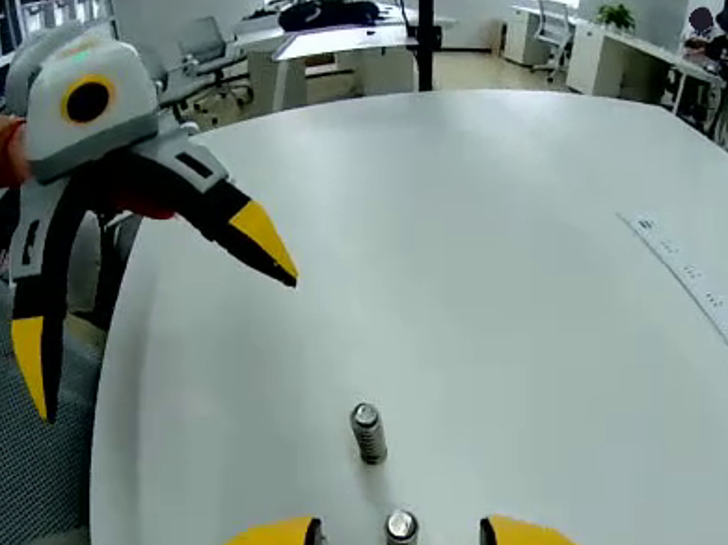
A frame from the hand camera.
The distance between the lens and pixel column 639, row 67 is two thousand seven hundred millimetres.
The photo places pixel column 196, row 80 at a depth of two thousand eight hundred sixty-six millimetres.
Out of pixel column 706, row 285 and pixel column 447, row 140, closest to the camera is pixel column 706, row 285.
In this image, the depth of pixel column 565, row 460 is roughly two hundred two millimetres.
